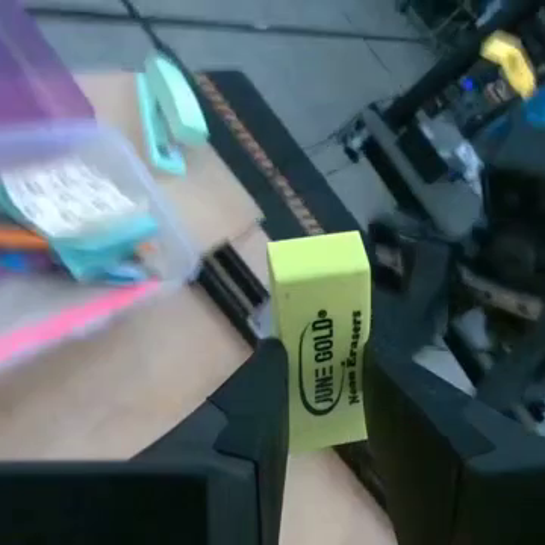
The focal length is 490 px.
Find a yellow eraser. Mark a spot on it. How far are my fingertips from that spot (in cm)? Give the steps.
Where the fingertips would meet: pixel (327, 362), depth ≈ 11.0 cm
Yellow eraser: pixel (317, 264), depth ≈ 9.7 cm
Forward = object depth − fingertip depth = 9.7 − 11.0 = -1.3 cm
Right of the fingertips ≈ -0.3 cm
Down from the fingertips ≈ -2.2 cm
Distance = √(forward² + right² + down²) = √((-1.3)² + (-0.3)² + (-2.2)²) = 2.6 cm
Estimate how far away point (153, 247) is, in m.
0.35
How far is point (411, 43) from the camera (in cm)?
418.7
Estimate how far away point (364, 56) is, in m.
3.70
